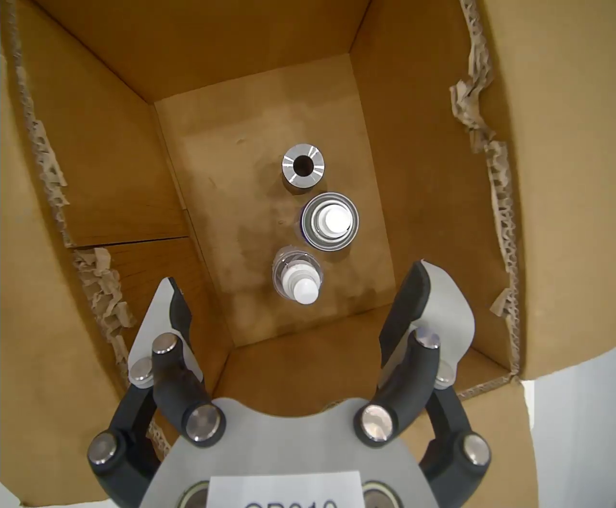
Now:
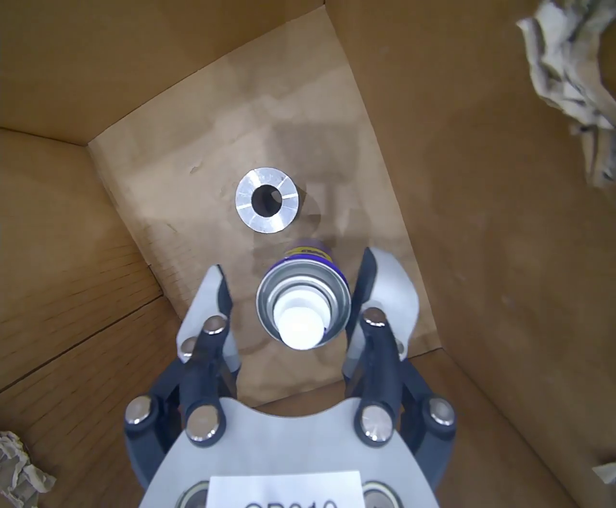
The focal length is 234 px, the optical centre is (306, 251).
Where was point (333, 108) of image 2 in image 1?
[346, 121]
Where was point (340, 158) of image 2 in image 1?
[345, 155]
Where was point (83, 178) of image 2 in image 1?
[153, 127]
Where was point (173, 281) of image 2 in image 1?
[202, 224]
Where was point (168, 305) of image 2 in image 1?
[191, 245]
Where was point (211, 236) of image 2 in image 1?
[242, 193]
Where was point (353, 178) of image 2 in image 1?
[352, 169]
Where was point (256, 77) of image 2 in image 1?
[298, 89]
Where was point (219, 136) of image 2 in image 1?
[264, 122]
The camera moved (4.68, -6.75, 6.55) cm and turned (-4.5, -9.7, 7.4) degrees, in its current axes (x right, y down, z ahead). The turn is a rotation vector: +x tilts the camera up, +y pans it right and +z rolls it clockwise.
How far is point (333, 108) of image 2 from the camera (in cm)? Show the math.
Same point in image 1: (346, 121)
Lens distortion: small
With the camera's turn undone = (346, 121) rotated by (4.5, 9.7, -7.4) degrees = (371, 83)
Shift in x = 371 - 333 = 38 px
Pixels from centre = 371 - 306 = 65 px
Depth = (focal length · move right - pixels from centre · move ahead) / shift = (234 · 4.68 - 65 · 6.55) / 38 = (1095.12 - 425.75) / 38 = 669.37 / 38 = 17.6 cm
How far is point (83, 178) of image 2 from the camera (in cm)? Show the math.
Same point in image 1: (153, 127)
Lens distortion: too large to triangulate
Depth by eye ≈ 17.7 cm
